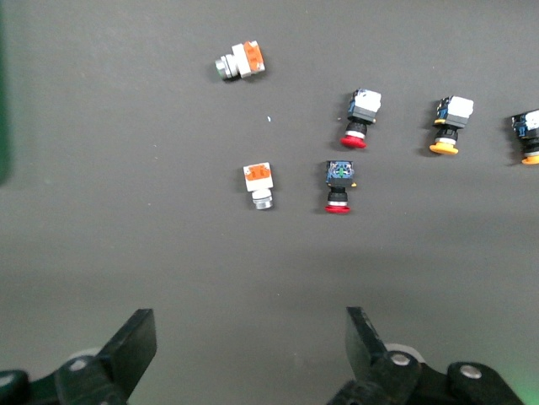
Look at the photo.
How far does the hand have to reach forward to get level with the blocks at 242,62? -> To be level with the blocks at 242,62, the gripper must still advance 0.287 m.
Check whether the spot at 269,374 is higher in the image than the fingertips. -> No.
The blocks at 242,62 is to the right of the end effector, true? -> No.
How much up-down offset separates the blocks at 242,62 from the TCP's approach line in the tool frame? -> Relative to where the jaws point in the wrist view, the blocks at 242,62 is 0.227 m up.
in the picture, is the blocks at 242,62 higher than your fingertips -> Yes.
